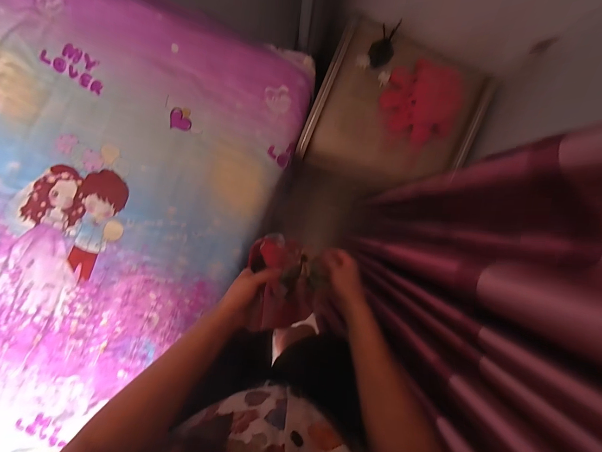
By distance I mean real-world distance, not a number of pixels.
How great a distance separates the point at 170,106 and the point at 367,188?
22.69 inches

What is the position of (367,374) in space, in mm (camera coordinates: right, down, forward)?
(92, 204, 363)

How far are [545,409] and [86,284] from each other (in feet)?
2.951

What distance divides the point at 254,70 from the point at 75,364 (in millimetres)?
893

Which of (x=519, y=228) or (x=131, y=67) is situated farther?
(x=131, y=67)

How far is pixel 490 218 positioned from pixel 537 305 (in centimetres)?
30.9

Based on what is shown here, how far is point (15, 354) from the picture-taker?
0.691 metres

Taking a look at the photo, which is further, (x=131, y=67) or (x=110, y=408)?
(x=131, y=67)

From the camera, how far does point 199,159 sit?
2.254 feet

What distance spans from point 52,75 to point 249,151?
1.711 ft

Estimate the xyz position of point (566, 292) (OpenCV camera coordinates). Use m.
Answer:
(0.310, 0.077, 0.308)

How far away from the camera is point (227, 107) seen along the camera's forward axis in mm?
684

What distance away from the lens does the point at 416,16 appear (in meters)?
0.621

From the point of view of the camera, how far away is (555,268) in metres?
0.350

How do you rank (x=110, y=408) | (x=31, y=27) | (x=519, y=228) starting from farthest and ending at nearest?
(x=31, y=27), (x=519, y=228), (x=110, y=408)

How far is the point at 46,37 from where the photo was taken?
2.131ft

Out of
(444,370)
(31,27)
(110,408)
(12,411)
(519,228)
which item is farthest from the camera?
(12,411)

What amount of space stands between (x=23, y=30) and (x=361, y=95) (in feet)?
2.778

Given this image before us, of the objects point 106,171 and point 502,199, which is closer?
point 502,199

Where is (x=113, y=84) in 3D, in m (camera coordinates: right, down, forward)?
(-0.475, -0.360, 0.668)

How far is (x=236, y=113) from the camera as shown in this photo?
0.687m

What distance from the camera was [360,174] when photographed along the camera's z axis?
76.2 centimetres

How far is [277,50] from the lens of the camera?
2.169ft
